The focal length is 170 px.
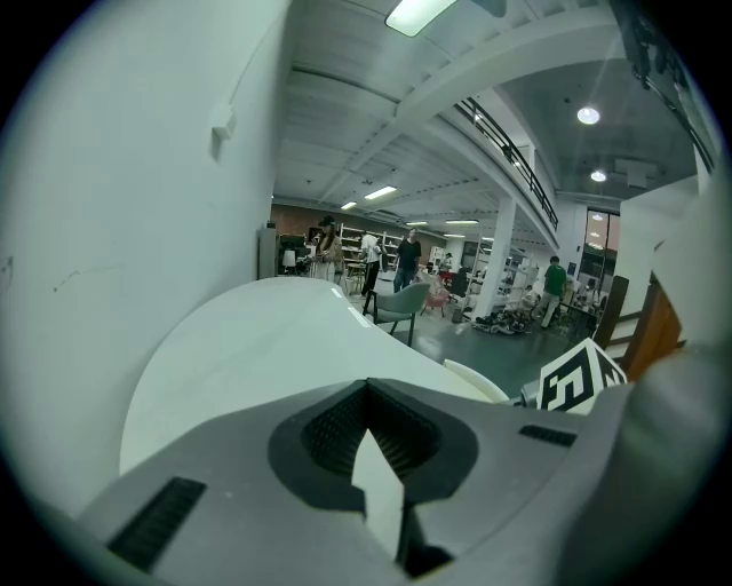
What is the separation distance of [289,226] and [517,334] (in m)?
6.314

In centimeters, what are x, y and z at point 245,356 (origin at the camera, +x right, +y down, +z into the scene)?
(-22.9, 11.8, 29.1)

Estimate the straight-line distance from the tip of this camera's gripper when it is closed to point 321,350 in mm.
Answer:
282

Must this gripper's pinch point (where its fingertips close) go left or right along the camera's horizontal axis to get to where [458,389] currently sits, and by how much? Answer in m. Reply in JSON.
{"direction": "right", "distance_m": 0.184}

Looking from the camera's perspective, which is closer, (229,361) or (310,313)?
(229,361)

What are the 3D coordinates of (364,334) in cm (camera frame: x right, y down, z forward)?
(0.3, 10.7, 46.8)

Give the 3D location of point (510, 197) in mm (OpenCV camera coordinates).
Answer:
(2673, -1787, 2332)

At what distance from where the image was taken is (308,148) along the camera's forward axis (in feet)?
7.705

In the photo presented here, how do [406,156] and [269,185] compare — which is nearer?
[269,185]

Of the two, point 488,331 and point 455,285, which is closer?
point 488,331

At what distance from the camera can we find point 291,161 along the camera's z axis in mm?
2829

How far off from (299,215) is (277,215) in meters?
0.656

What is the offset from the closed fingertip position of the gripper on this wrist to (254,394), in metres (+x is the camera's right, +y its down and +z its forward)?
(-0.174, 0.097, 0.109)

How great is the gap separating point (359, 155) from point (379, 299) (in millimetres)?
2606

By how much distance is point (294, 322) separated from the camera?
46.4cm

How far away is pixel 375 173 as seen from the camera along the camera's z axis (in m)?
3.240

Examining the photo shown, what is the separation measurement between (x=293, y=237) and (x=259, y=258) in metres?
2.655

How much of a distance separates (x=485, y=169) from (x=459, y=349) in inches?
99.44

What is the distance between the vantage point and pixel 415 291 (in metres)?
1.300

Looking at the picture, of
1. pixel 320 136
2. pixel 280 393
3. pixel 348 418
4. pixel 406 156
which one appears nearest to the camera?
pixel 348 418

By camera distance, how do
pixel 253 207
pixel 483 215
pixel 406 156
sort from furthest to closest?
pixel 483 215 → pixel 406 156 → pixel 253 207

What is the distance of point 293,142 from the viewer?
2.139 m

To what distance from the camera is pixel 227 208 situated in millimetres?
582

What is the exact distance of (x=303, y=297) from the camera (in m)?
0.679

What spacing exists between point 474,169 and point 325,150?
2.401 meters

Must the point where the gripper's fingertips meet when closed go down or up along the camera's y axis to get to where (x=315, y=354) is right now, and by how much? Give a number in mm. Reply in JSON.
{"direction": "down", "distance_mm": 70}

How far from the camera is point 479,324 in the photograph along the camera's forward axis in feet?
8.656
